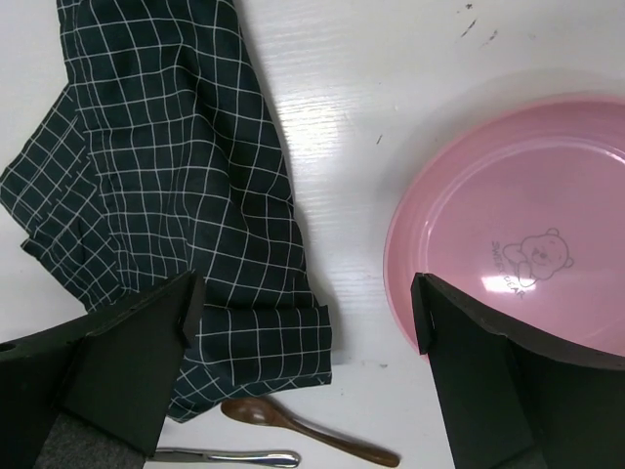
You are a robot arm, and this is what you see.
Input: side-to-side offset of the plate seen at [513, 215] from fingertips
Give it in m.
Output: 0.130 to the right
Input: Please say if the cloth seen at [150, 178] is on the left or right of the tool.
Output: left
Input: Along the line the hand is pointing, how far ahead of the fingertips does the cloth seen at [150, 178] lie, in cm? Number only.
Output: 12.9
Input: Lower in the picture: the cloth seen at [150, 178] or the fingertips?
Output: the fingertips
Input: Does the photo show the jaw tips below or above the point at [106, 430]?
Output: above
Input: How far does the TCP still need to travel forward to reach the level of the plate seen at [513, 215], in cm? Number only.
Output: 8.8
